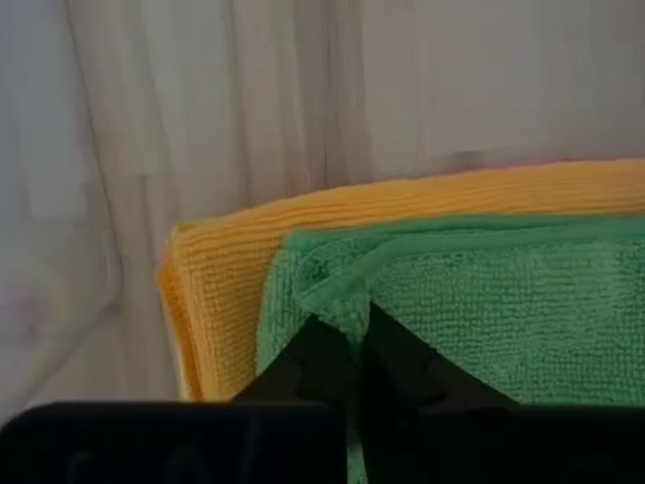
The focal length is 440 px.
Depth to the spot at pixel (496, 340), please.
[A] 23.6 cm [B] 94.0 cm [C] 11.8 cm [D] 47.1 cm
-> C
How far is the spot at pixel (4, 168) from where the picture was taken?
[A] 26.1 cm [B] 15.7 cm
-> B
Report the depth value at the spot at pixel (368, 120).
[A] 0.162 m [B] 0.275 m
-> A
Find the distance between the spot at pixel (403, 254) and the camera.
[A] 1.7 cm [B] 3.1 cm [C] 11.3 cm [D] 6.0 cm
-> C
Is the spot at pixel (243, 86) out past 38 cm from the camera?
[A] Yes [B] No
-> B
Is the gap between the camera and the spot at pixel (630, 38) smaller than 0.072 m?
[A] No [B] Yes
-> A
